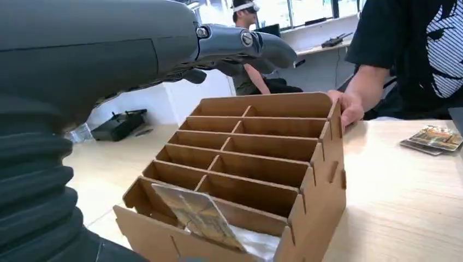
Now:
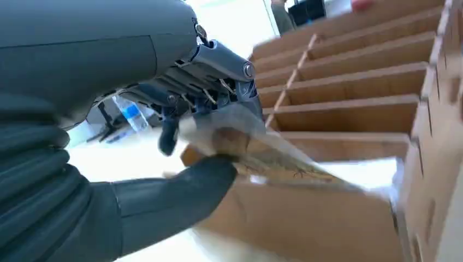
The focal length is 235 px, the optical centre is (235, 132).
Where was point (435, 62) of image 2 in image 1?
[313, 161]
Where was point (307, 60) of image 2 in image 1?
[240, 128]
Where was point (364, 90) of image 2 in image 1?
[272, 169]
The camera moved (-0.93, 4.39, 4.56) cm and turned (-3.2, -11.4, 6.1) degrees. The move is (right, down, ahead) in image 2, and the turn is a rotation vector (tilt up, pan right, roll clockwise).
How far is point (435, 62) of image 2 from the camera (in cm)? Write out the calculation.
Same point in image 1: (313, 161)
Lens distortion: small
Corrected for the turn = (313, 161) rotated by (3.2, 11.4, -6.1) degrees = (371, 138)
Disparity in y = 138 - 62 = 76 px
Pixels from centre = 138 - 132 = 6 px
Depth = (focal length · move down - pixels from centre · move ahead) / disparity = (235 · 4.39 - 6 · 4.56) / 76 = (1031.65 - 27.36) / 76 = 1004.29 / 76 = 13.2 cm
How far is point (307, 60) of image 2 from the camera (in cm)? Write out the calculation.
Same point in image 1: (240, 128)
Lens distortion: small
Corrected for the turn = (240, 128) rotated by (3.2, 11.4, -6.1) degrees = (286, 112)
Disparity in y = 112 - 60 = 52 px
Pixels from centre = 112 - 132 = -20 px
Depth = (focal length · move down - pixels from centre · move ahead) / disparity = (235 · 4.39 - (-20) · 4.56) / 52 = (1031.65 - (-91.2)) / 52 = 1122.85 / 52 = 21.6 cm
